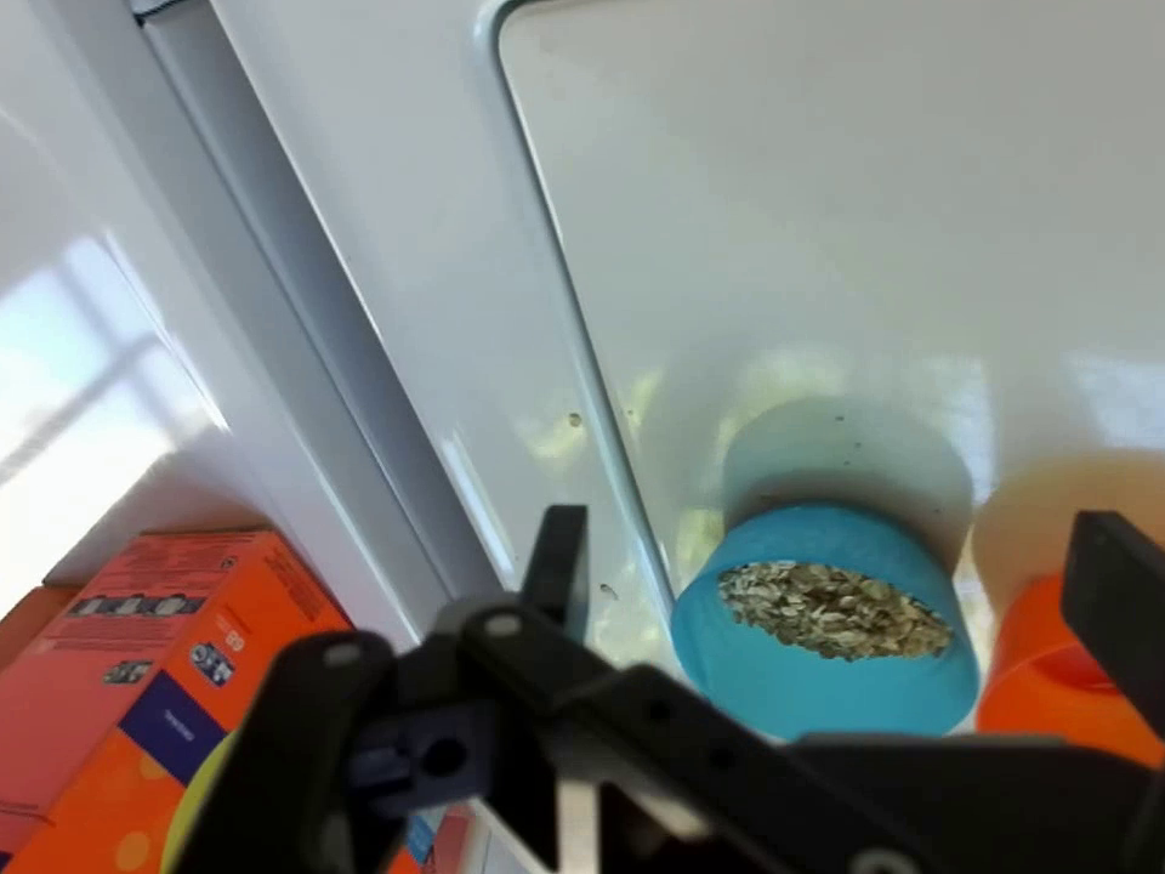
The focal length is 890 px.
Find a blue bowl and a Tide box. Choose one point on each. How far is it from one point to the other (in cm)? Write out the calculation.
Blue bowl: pixel (799, 693), depth ≈ 40.0 cm
Tide box: pixel (44, 787), depth ≈ 35.4 cm
Gap across the image ≈ 30.8 cm
Depth gap = 40.0 - 35.4 = 4.6 cm
Total distance = √(gap across the image² + depth gap²) = √(30.8² + 4.6²) = 31.1 cm
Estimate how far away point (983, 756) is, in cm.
9.4
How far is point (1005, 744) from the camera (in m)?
0.096
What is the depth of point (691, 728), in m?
0.088
